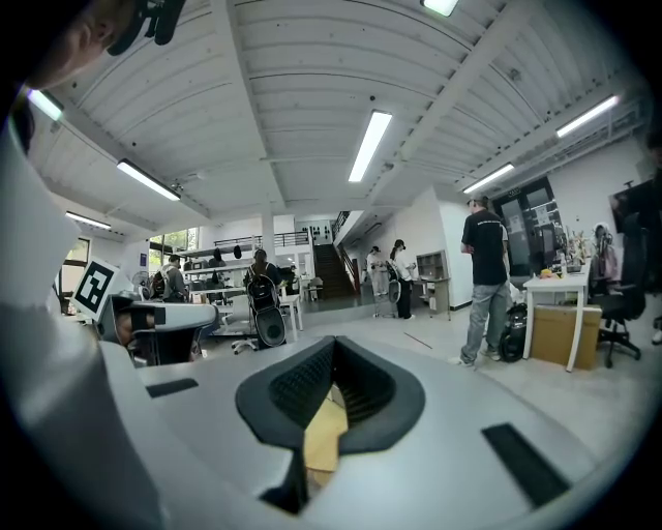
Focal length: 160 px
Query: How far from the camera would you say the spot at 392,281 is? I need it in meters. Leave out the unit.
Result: 3.1
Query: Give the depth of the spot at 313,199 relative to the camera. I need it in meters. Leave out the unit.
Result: 3.5
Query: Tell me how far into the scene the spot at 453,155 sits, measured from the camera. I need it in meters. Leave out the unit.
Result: 2.1
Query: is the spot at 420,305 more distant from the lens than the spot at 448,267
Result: Yes.
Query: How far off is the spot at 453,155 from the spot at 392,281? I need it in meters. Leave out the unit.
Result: 2.7
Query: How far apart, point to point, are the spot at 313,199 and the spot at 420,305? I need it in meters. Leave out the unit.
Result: 3.8
